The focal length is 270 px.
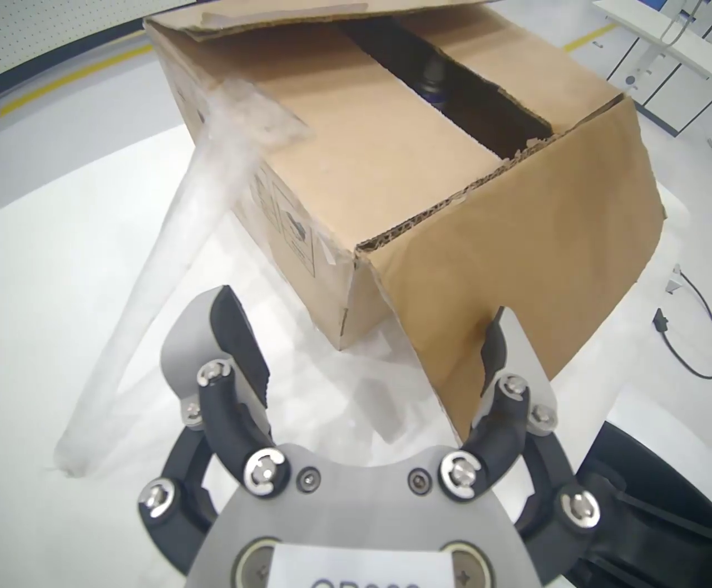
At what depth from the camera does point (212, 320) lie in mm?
91

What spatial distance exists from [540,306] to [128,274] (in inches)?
13.83

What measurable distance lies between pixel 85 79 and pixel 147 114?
0.540m

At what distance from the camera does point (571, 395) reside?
264 millimetres

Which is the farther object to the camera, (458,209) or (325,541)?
(458,209)

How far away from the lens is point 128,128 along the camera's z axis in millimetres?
1165

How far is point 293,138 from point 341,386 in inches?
7.49

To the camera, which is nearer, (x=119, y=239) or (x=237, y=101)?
(x=237, y=101)

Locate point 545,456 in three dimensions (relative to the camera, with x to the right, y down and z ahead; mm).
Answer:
(53, 47, 74)

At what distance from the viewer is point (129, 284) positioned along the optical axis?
0.248 meters

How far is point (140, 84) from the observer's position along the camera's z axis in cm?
129.3

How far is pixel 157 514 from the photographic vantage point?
6.1cm

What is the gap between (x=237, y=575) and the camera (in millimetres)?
46

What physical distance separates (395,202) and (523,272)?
0.272 ft

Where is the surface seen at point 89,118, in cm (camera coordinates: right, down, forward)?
(-132.1, -84.7, 116.7)

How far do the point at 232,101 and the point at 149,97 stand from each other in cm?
177.2

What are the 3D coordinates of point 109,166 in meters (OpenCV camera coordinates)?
(-0.304, -0.153, 0.300)

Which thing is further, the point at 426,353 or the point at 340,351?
the point at 340,351

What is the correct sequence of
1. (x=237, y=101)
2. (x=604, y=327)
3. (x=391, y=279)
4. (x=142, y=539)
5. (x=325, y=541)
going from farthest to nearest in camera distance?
(x=604, y=327)
(x=142, y=539)
(x=237, y=101)
(x=391, y=279)
(x=325, y=541)

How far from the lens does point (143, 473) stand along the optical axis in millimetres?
189

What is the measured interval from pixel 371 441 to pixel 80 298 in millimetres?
300

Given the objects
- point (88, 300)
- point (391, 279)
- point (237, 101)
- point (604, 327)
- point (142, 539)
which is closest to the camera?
point (391, 279)

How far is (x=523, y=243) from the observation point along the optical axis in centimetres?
14.2
